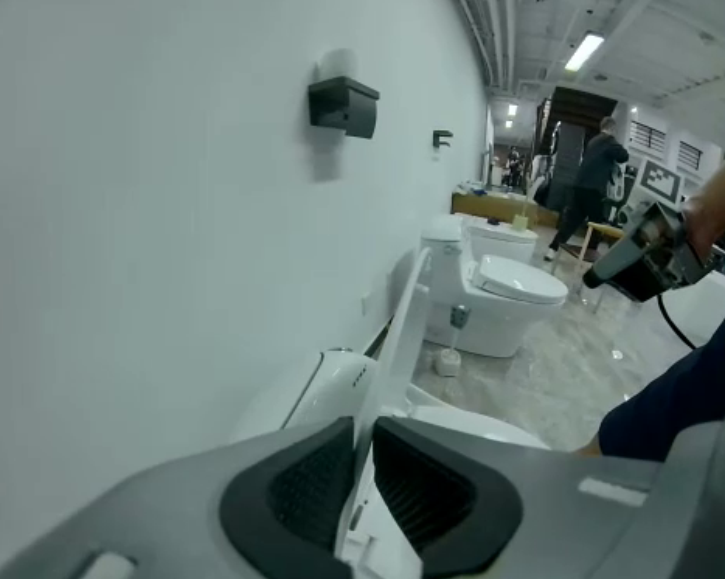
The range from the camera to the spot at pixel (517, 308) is 37in.
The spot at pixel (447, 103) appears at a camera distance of 61in.
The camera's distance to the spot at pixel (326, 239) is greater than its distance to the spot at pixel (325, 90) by 9in.
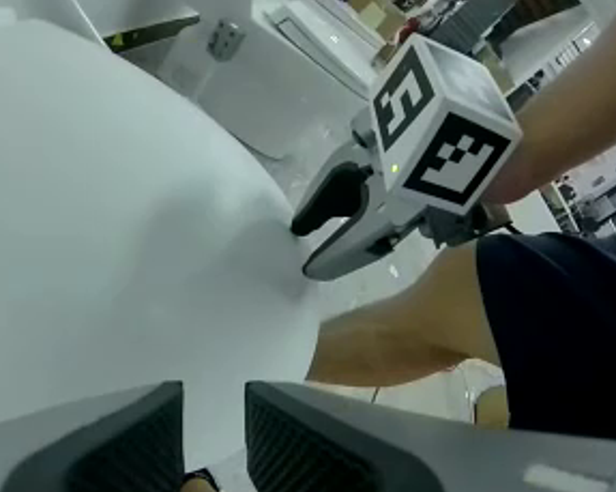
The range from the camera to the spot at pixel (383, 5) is 70in.
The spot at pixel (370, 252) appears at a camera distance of 11in.
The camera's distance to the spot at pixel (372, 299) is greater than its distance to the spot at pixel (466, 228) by 39in.
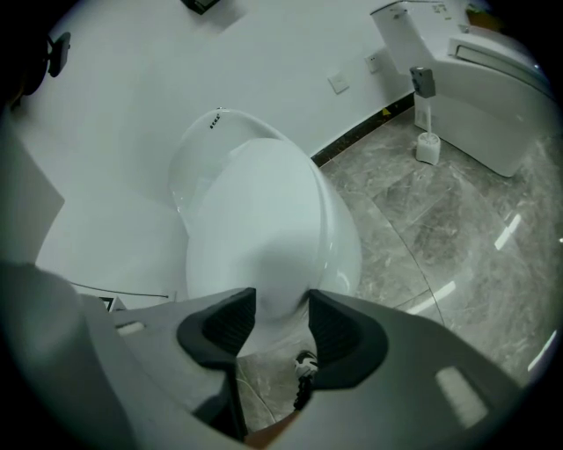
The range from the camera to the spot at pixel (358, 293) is 15in.
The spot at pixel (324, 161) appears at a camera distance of 30in.
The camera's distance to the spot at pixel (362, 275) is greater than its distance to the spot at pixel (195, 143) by 2in.
